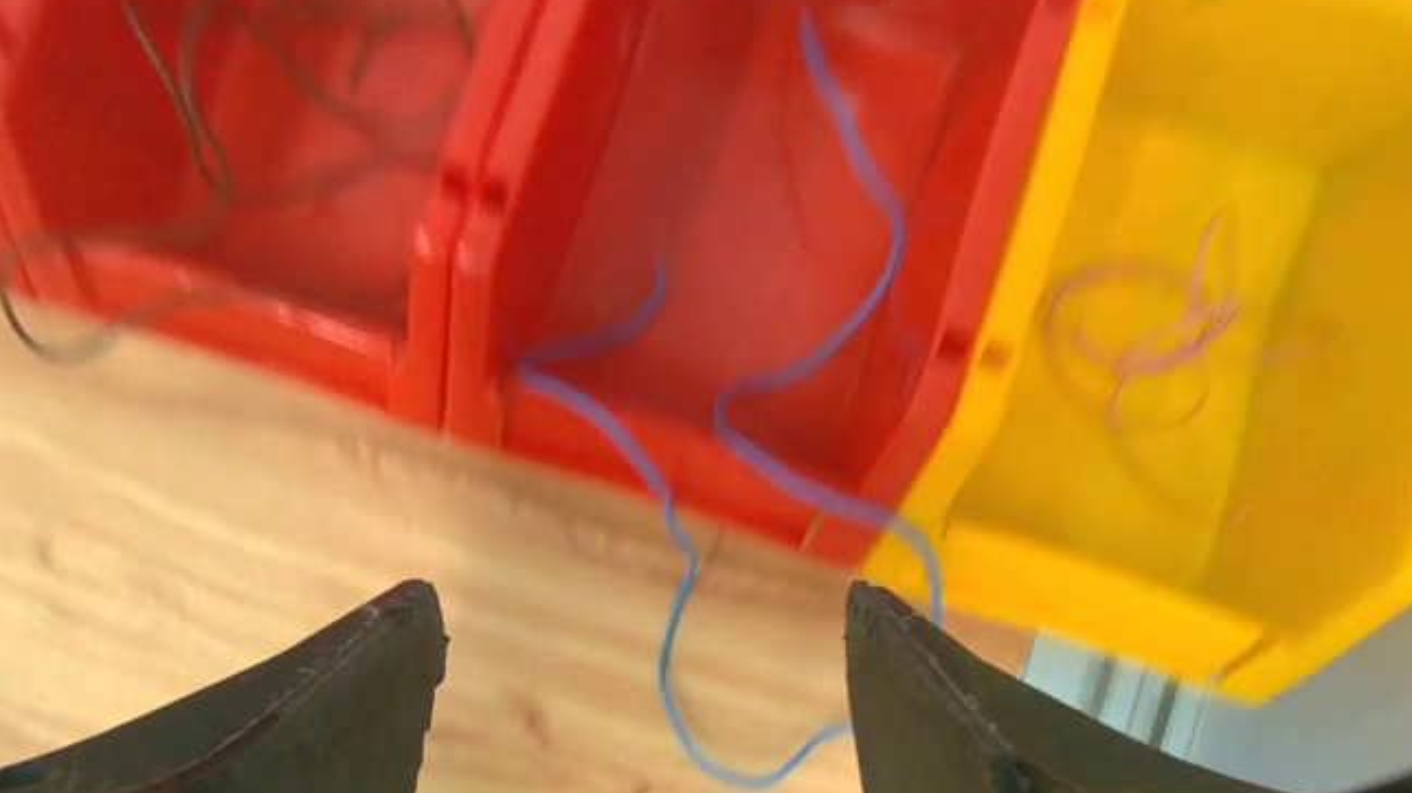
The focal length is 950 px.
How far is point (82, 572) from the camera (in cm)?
29.2
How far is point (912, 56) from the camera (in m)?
0.301
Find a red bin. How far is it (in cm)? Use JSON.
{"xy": [666, 168], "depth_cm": 29.9}
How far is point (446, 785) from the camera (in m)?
0.291
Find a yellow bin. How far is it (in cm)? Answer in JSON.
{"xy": [1191, 497], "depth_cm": 29.5}
